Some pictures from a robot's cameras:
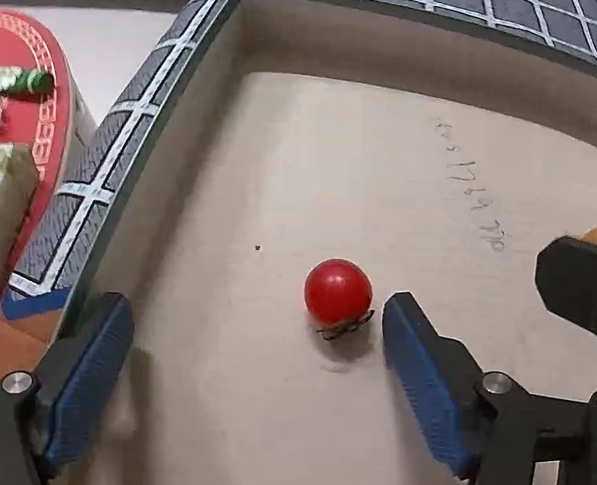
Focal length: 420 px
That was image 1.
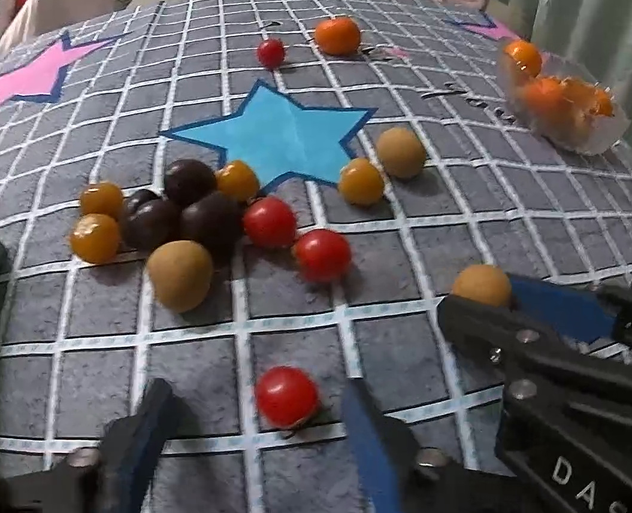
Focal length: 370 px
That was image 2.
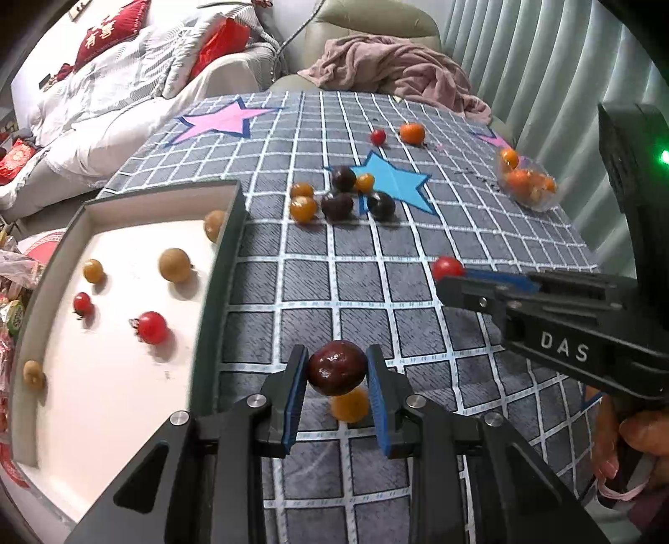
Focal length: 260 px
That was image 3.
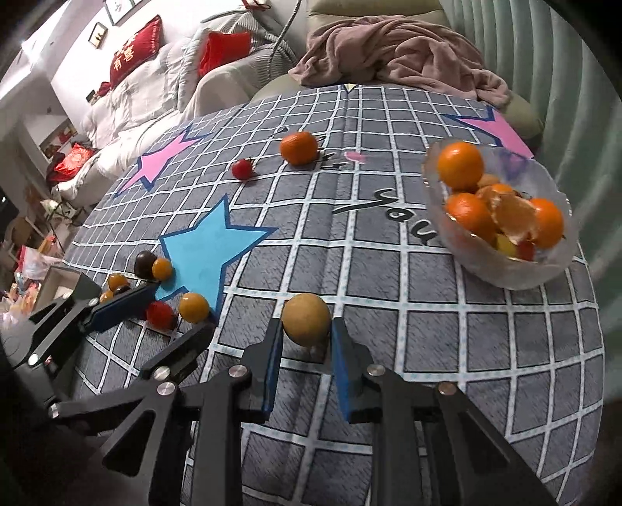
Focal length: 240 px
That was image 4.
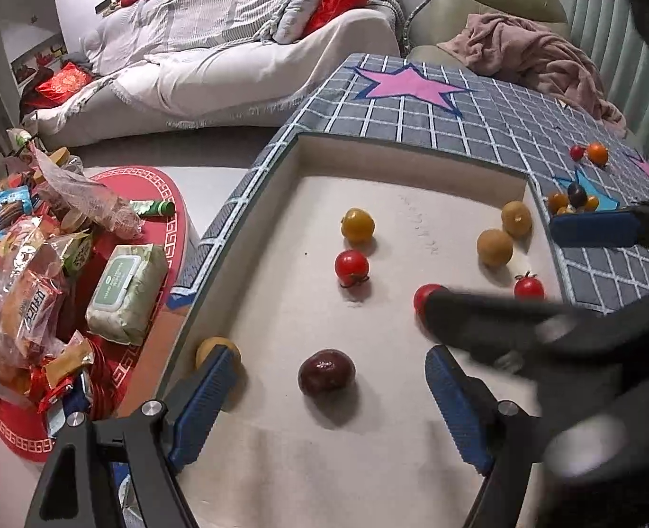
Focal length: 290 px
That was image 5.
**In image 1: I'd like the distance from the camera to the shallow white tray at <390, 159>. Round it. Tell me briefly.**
It's about 6 in away.

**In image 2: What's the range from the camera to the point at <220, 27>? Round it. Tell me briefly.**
13 in, roughly.

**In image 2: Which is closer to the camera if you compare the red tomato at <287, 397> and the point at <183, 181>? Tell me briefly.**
The red tomato at <287, 397>, by the look of it.

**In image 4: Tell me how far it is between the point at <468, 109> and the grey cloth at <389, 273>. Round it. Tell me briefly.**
Around 14 in, point to point.

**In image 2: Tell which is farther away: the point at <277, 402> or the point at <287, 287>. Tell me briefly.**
The point at <287, 287> lies farther out.

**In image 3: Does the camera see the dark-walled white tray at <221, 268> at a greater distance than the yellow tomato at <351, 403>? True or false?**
true

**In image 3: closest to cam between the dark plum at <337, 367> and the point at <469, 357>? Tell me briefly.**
The dark plum at <337, 367>.

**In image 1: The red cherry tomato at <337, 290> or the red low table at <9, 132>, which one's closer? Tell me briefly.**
The nearer one is the red cherry tomato.

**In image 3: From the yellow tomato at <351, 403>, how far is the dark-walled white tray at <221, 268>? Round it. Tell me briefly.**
Straight line: 5 in.

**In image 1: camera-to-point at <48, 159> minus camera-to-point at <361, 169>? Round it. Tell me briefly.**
Something like 9 in.

